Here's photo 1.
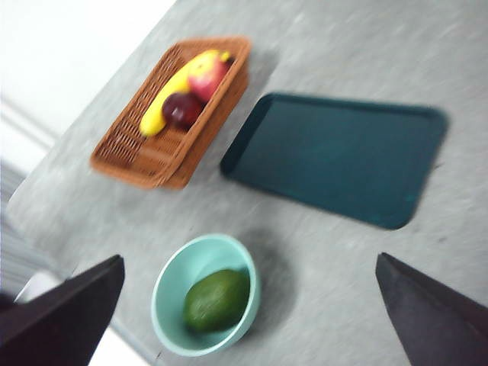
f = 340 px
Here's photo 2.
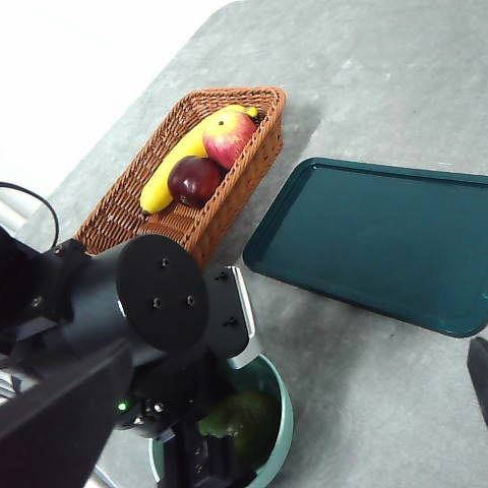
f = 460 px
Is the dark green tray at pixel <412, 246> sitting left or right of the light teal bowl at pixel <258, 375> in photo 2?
right
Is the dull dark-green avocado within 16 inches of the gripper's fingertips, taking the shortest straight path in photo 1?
yep
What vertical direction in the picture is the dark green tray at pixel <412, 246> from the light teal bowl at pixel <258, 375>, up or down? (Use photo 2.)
up
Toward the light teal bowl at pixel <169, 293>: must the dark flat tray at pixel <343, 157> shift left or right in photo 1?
left
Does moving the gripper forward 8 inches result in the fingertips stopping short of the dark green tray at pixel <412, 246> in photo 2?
yep
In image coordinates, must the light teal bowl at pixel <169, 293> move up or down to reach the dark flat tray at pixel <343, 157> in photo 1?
up
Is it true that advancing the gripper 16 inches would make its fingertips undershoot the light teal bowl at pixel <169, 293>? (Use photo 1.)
nope
